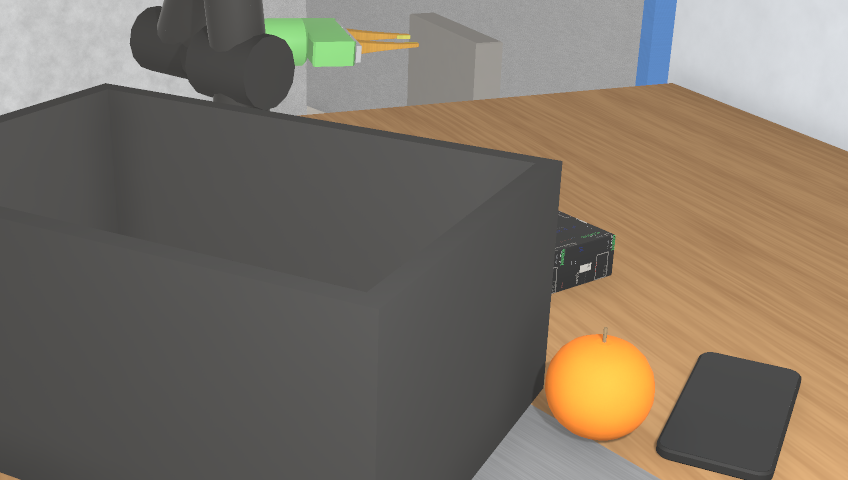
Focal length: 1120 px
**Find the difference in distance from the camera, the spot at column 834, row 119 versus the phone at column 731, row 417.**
63.1 centimetres

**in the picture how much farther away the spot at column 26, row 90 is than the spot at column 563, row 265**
330.6 centimetres

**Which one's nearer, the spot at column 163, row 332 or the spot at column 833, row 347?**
the spot at column 163, row 332

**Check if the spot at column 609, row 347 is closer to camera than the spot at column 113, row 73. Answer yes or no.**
yes

